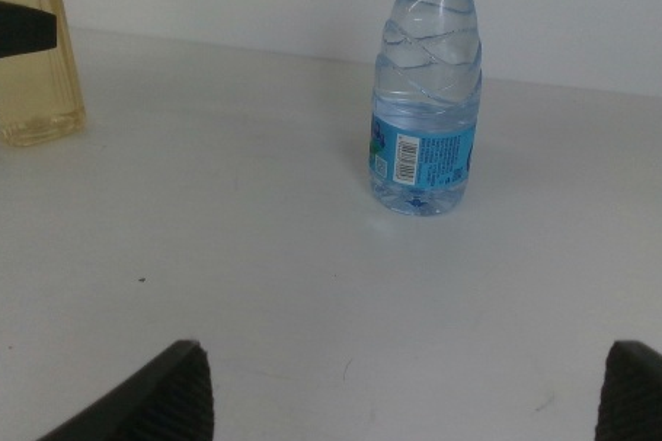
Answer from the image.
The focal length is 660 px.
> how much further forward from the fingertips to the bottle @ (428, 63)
Roughly 27.6 centimeters.
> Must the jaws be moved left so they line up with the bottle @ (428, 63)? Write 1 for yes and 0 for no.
0
